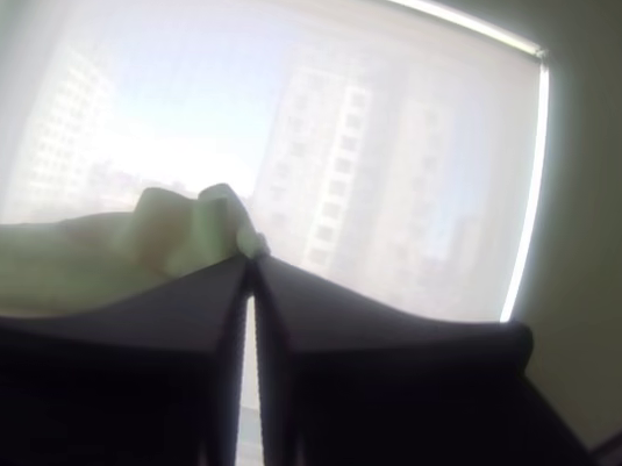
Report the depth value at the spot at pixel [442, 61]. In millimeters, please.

806 mm

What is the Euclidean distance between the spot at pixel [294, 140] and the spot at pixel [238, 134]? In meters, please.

0.112 m

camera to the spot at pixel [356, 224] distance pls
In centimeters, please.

80.0 cm

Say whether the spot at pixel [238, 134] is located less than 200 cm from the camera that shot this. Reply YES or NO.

YES

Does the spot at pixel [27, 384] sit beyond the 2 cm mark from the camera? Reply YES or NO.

YES

